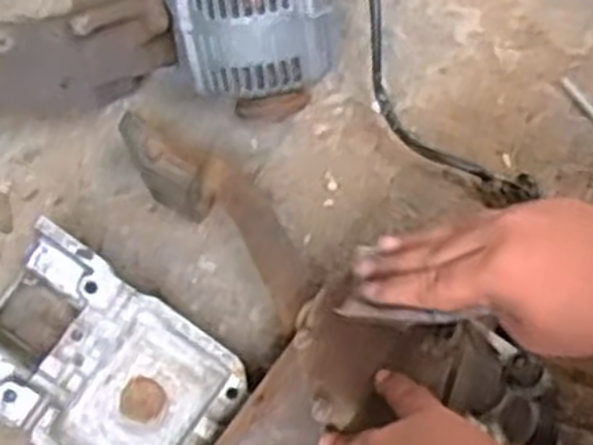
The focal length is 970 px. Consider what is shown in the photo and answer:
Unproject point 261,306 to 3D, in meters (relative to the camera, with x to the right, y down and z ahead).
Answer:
(-0.028, 0.066, 0.774)

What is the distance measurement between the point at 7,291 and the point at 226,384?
20.0 cm

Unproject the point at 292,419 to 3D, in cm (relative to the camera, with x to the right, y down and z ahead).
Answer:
(-0.3, 13.5, 67.0)

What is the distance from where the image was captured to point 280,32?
2.394ft

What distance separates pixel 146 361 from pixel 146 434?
55 mm

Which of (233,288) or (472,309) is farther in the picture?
(233,288)

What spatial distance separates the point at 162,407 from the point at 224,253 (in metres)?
0.129

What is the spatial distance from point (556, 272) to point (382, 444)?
4.90 inches

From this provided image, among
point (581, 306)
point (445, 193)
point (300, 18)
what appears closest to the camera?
point (581, 306)

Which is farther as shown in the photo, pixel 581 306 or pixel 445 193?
pixel 445 193

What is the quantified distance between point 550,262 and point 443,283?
6.1cm

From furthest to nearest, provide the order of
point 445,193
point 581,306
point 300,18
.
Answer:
point 445,193, point 300,18, point 581,306

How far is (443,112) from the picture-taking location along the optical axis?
845mm

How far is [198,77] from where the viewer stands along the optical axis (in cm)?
75.5

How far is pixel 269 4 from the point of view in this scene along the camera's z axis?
71.9 cm

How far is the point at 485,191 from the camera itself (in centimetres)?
79.6

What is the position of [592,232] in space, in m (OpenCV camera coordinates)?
(0.152, 0.005, 0.494)

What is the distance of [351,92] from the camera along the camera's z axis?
0.847 meters

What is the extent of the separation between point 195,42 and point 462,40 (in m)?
0.259

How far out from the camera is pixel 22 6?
2.943ft

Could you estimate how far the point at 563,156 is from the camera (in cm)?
80.9

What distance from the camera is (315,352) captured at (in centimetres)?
59.8
